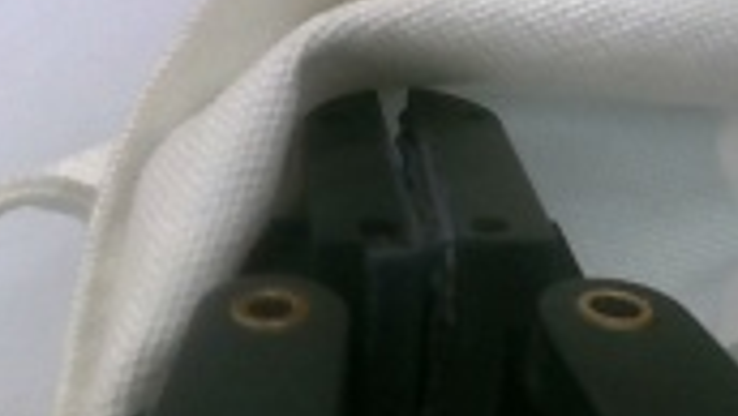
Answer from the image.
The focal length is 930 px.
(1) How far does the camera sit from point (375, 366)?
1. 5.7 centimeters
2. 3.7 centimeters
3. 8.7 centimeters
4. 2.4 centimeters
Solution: 3
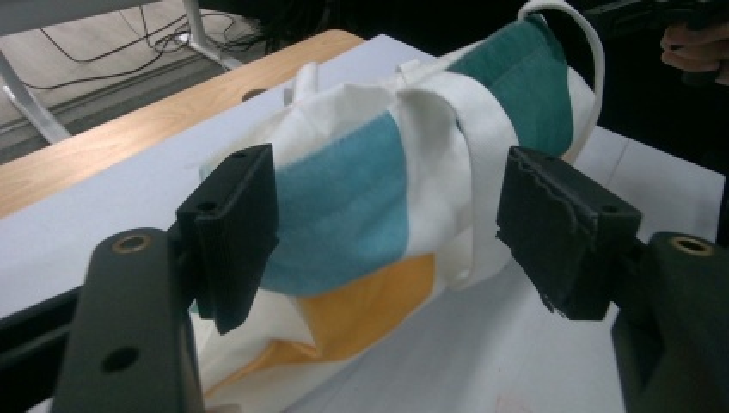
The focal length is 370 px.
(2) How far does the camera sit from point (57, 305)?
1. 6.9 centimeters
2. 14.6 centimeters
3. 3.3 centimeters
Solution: 1
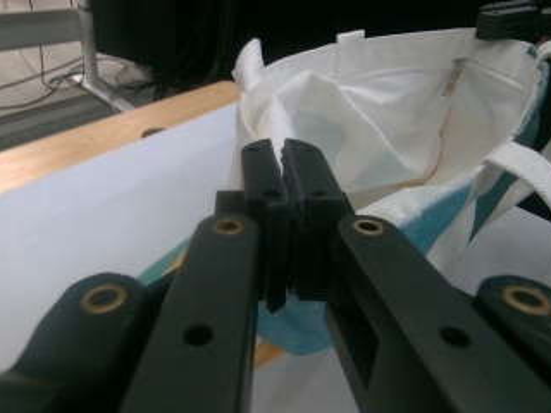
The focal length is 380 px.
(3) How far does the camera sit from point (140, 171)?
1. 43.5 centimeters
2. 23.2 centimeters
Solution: 1
